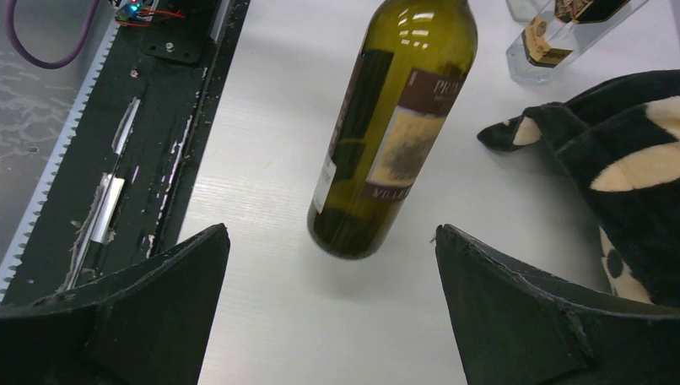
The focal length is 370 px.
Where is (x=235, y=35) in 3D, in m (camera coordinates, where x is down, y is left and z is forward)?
(-0.207, 0.138, 0.477)

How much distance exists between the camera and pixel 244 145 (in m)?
0.43

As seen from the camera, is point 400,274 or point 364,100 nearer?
point 364,100

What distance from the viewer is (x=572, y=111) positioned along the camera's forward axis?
1.315 feet

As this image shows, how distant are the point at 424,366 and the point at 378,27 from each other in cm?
33.3

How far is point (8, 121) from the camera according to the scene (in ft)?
1.26

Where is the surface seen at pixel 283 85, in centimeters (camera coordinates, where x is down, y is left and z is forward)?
(-13.7, 7.2, 46.5)

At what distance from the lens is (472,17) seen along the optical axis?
22.4cm

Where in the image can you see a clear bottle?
(569, 12)

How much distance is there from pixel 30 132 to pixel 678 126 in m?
0.63

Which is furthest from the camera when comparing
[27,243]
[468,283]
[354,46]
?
[354,46]

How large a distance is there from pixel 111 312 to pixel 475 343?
0.10 m

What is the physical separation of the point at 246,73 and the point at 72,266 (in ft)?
0.94

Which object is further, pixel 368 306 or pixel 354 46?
pixel 354 46

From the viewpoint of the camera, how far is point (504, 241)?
1.468 ft

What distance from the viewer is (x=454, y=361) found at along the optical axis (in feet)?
1.28

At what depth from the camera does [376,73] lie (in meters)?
0.23

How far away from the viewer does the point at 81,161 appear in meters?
0.38
